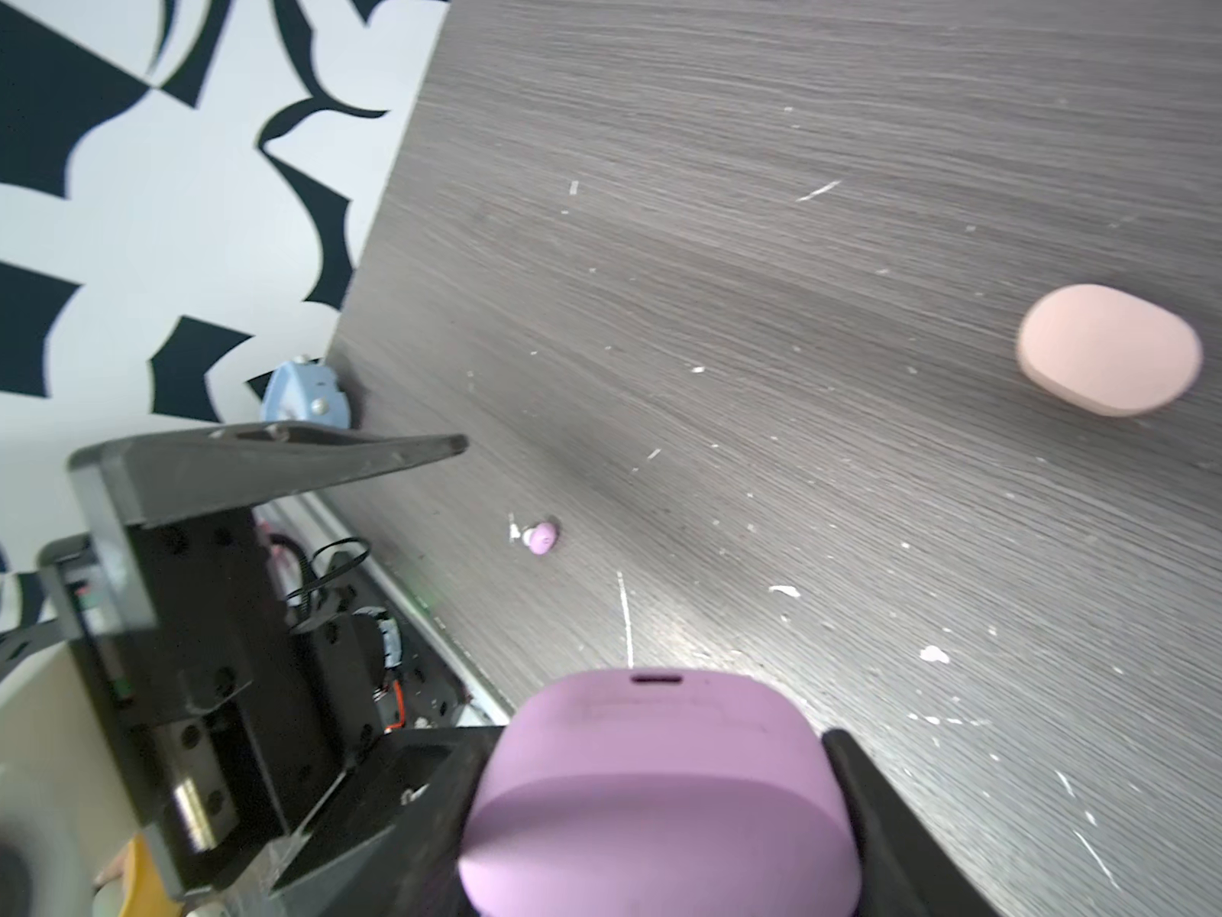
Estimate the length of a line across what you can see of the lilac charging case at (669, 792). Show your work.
True size: about 5.3 cm
Edge pixels: (476, 792), (842, 792)
Size in the image = 842 - 476 = 366 px
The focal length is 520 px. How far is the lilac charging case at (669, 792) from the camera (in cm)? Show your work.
Depth = focal length * true size / size in the image = 520 * 5.3 / 366 = 7.5 cm
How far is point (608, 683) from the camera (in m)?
0.083
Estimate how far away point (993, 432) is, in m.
0.244
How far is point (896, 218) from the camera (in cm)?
27.5
